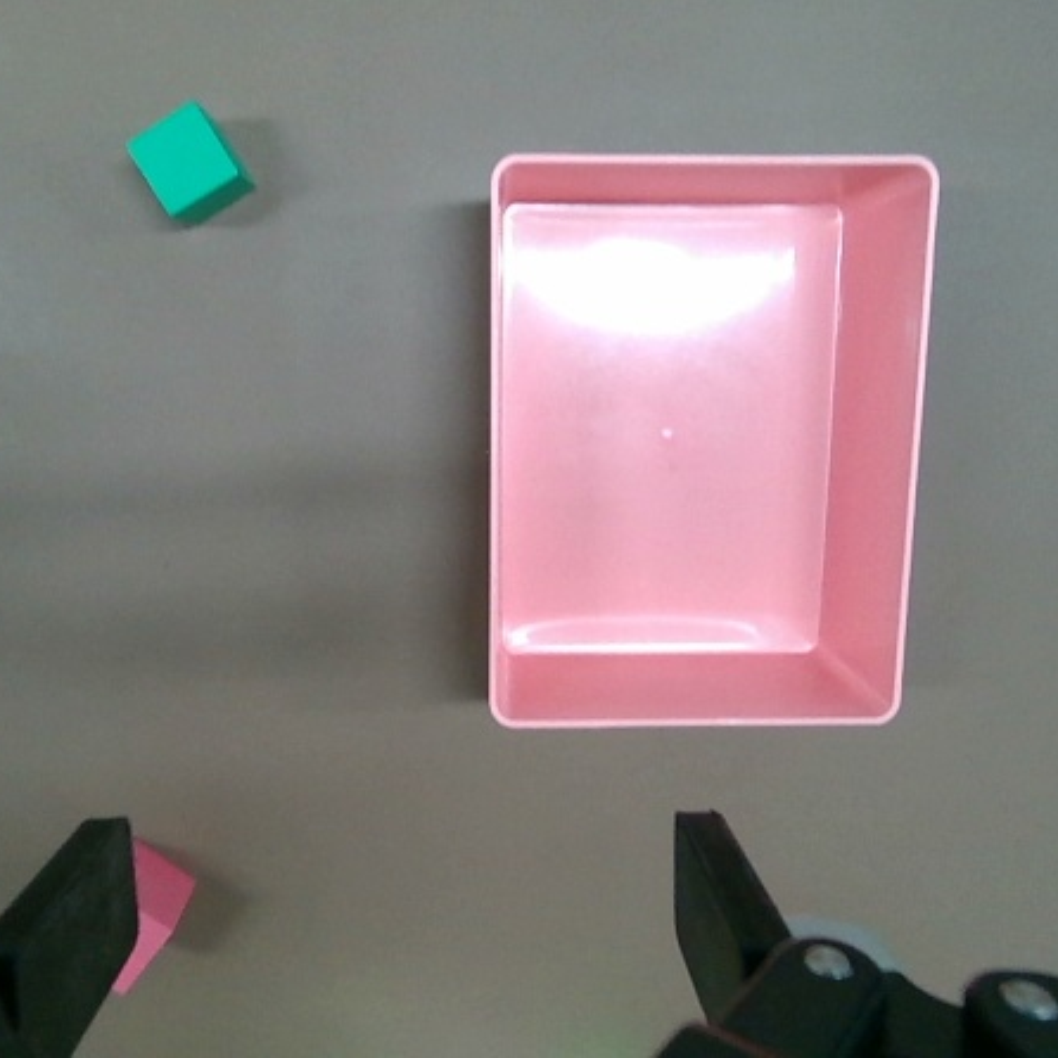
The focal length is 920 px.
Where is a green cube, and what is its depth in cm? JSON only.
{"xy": [193, 174], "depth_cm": 52.8}
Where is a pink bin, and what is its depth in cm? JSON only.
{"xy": [710, 321], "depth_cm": 59.8}
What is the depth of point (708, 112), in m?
0.574
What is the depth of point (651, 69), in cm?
57.0
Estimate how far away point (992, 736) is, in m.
0.648
